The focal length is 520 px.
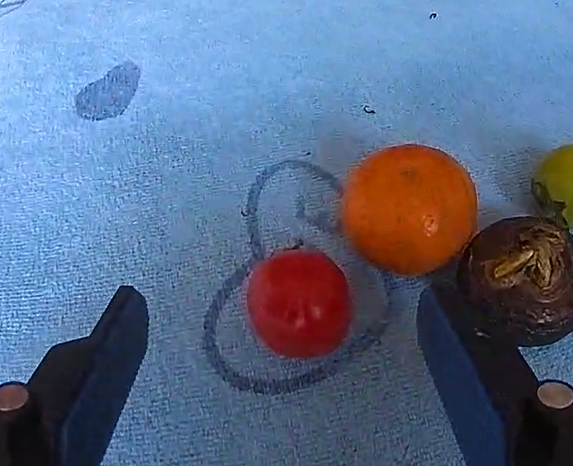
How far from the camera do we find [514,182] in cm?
17.1

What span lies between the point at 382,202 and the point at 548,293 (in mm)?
52

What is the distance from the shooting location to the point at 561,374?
0.131m

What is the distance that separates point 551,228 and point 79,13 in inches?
10.34

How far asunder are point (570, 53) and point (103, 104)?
0.216 metres

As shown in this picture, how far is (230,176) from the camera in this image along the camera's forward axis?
0.183 meters

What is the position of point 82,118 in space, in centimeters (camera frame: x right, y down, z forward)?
(-8.7, -4.7, 20.6)

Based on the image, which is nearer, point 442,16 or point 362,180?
point 362,180

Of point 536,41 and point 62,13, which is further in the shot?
point 62,13

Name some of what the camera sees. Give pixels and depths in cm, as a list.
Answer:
- red tomato (299, 303): 12.9 cm
- towel-covered table (204, 24): 24.2 cm
- dark brown fruit (529, 282): 12.6 cm

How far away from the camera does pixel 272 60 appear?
0.724 feet

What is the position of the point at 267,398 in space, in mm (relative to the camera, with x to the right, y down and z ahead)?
(-5, 45, 136)

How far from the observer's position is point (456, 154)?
0.181 m

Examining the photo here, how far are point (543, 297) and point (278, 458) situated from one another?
0.080 metres

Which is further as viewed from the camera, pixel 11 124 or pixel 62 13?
pixel 62 13

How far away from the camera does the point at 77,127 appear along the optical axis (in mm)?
203

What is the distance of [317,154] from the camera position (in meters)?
0.186

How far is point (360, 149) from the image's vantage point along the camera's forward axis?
0.186 m
